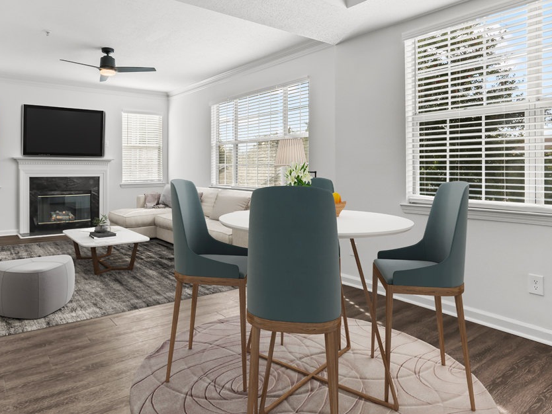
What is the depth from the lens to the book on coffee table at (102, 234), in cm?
436.7
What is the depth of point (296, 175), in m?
2.178
